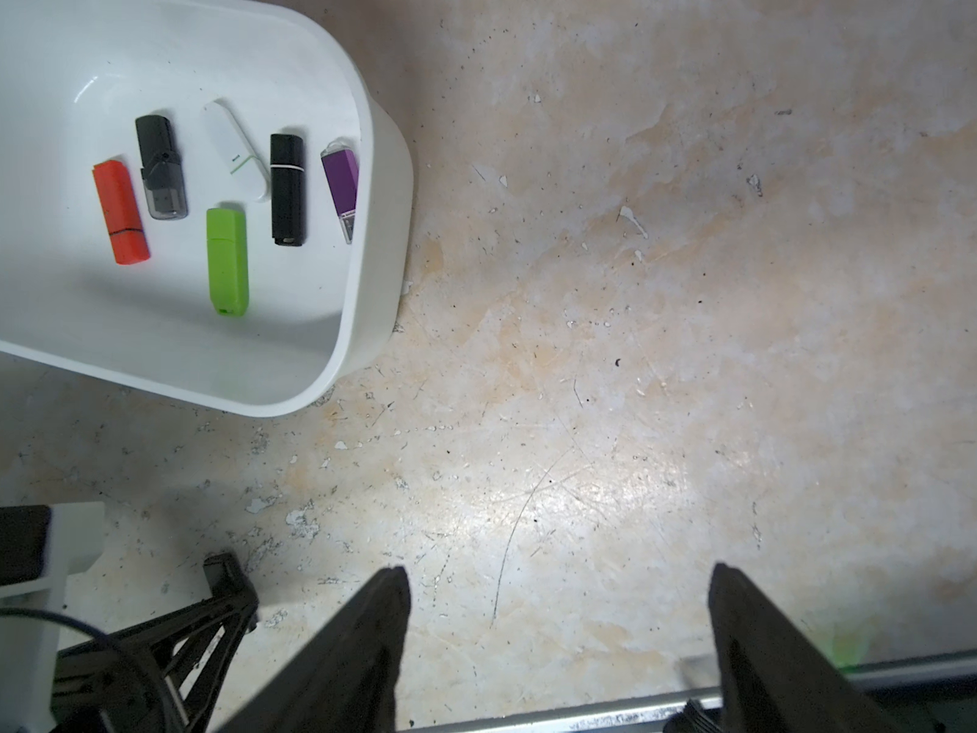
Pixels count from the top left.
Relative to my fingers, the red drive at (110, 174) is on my left.
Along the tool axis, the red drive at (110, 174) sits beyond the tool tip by 20.0 cm.
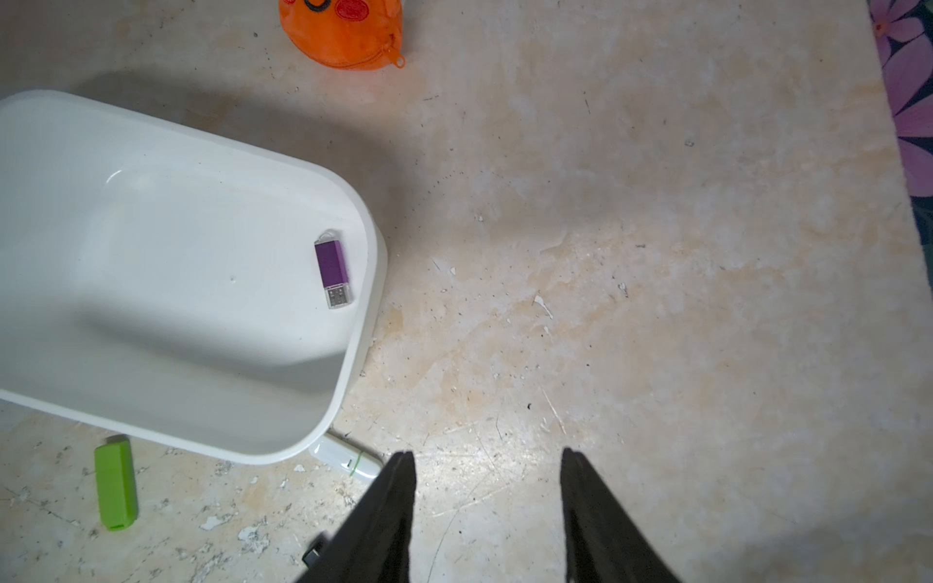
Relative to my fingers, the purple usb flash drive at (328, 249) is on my left.
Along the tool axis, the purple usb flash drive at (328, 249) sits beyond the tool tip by 16.5 cm.
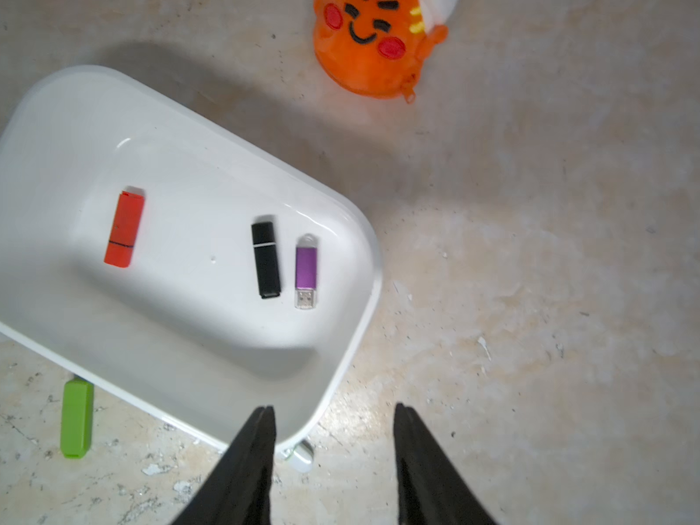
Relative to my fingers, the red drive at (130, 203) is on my left.
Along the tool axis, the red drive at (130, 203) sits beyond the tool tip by 16.5 cm.
